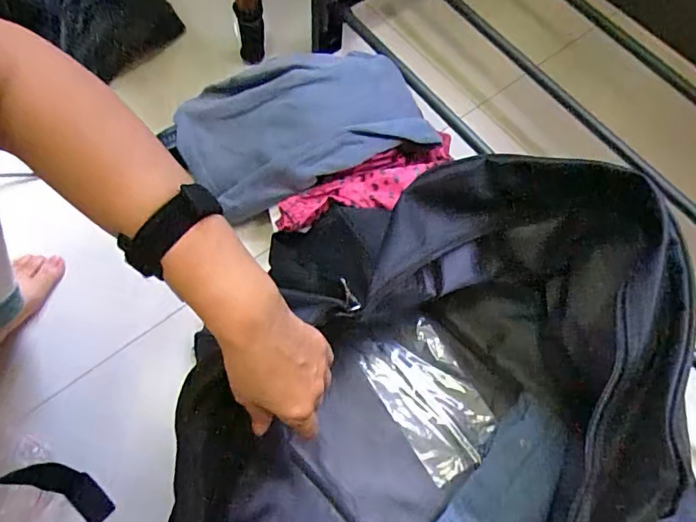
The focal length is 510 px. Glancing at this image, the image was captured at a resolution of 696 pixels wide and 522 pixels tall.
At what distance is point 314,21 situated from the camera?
2.555 feet

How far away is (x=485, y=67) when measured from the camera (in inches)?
29.41

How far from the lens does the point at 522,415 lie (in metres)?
0.549

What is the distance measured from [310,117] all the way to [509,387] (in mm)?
388

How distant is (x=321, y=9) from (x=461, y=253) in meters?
0.466

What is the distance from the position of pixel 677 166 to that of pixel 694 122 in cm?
8.1

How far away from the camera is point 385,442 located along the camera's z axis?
571 mm

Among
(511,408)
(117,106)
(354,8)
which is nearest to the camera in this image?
(117,106)

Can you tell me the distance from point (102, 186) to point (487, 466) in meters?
0.453

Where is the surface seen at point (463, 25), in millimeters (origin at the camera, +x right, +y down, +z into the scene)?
(164, -336, 725)

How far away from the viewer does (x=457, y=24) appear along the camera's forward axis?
2.385ft

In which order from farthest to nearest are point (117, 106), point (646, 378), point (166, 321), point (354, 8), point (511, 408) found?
point (354, 8), point (166, 321), point (511, 408), point (646, 378), point (117, 106)

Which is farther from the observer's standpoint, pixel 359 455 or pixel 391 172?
pixel 391 172

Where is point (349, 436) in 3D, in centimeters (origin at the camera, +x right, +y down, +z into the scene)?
(0.2, 19.9, 57.3)

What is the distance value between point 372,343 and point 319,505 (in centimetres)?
18.5

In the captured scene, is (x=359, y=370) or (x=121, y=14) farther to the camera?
(x=121, y=14)

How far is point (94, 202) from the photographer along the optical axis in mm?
316

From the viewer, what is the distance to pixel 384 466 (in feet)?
1.846

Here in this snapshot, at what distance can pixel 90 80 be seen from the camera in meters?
0.312

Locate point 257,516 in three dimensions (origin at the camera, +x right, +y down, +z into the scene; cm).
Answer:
(-8.5, 24.0, 47.6)

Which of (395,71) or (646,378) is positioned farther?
(395,71)

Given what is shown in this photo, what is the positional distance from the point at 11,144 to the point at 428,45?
24.27 inches

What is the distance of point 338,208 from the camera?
1.959 feet
